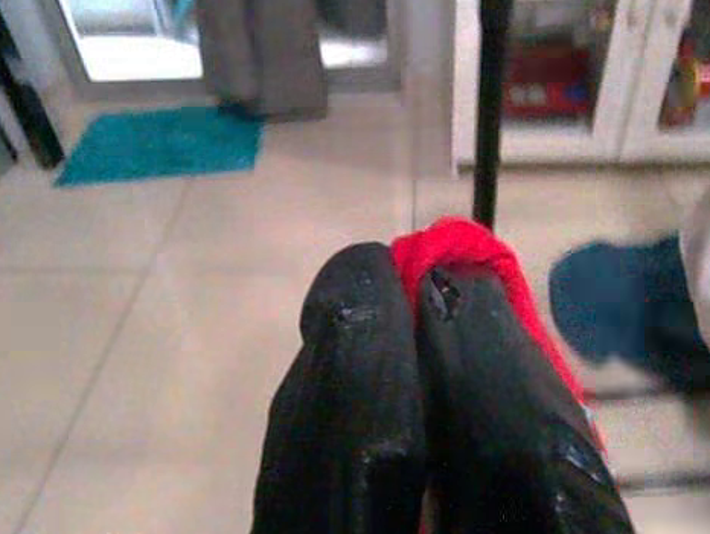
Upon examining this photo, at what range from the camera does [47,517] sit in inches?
35.19

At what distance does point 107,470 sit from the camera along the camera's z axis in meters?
0.938

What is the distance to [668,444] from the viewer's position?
0.912 metres

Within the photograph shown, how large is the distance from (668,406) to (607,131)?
0.594 metres

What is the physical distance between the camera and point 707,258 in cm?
71.3

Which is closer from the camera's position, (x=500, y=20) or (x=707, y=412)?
(x=500, y=20)

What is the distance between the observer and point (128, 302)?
1.184 metres

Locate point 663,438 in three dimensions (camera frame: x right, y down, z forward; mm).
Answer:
(452, 251, 919)

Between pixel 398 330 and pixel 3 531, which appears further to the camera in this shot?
pixel 3 531

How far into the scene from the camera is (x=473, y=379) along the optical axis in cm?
6.6

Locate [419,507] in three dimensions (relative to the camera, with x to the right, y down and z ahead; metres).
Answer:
(0.006, 0.024, 0.063)

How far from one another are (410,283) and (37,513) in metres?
0.996

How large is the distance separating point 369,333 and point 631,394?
101.3cm

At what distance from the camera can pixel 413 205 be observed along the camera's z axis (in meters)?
1.323

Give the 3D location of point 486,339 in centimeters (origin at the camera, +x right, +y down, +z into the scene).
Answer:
(1.5, 0.8, 6.9)

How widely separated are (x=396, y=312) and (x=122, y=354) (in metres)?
1.112

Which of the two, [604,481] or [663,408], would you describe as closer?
[604,481]

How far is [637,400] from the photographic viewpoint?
96.0 centimetres

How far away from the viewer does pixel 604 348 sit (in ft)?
3.355

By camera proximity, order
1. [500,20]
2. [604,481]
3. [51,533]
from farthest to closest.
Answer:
1. [51,533]
2. [500,20]
3. [604,481]

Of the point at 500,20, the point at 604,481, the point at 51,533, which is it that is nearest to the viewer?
the point at 604,481
